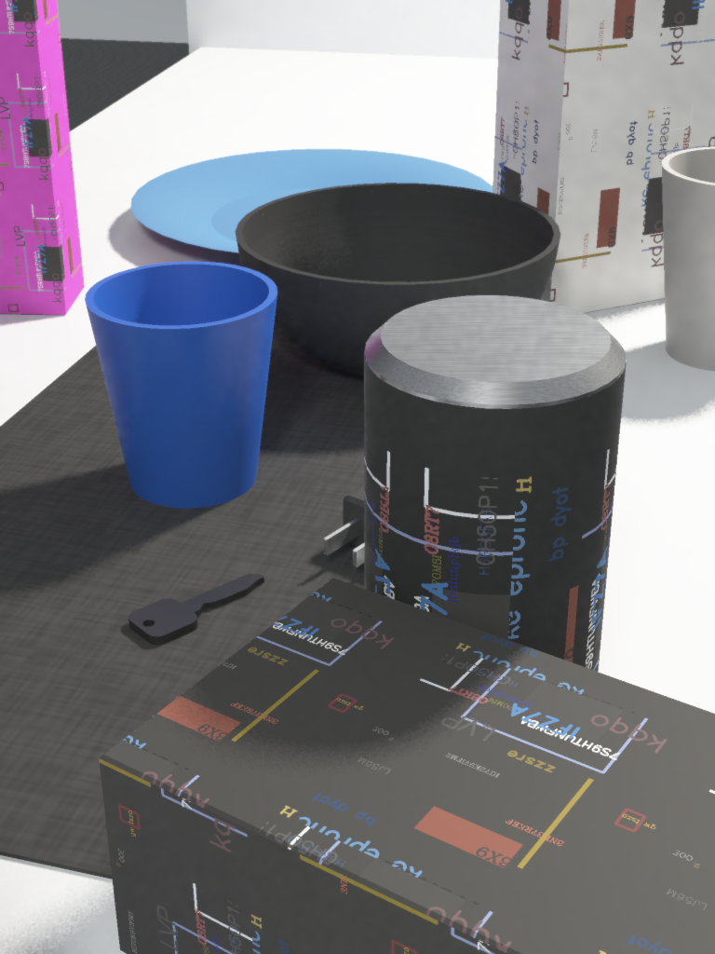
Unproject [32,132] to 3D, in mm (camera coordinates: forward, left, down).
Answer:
(671, 152, -161)

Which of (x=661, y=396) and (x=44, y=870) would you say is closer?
(x=44, y=870)

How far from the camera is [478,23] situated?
4.087ft

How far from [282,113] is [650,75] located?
1.527ft

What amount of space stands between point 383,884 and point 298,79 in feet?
3.268

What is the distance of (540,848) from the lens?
0.288 meters

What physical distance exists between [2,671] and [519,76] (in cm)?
39.6

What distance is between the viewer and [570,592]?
36.6 centimetres

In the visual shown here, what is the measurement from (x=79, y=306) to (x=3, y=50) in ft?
0.430

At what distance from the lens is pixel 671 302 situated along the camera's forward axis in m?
0.650

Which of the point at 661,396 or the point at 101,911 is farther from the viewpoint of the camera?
the point at 661,396

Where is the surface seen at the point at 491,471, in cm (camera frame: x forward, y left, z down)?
(34.3, -3.2, -0.1)

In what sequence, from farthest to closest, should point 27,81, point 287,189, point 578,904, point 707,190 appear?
point 287,189 > point 27,81 > point 707,190 > point 578,904

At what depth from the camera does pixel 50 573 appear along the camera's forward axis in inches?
19.48

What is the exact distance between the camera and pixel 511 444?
0.340 metres

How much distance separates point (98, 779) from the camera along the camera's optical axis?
1.306 ft

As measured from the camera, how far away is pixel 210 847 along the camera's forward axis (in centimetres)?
30.4
